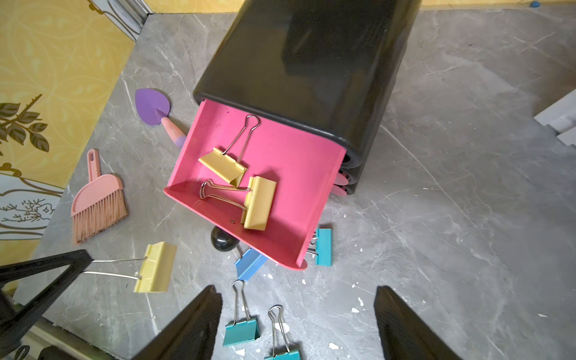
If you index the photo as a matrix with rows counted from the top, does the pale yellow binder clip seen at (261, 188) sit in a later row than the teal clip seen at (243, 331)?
No.
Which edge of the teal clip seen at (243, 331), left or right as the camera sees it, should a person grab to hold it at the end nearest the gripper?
Right.
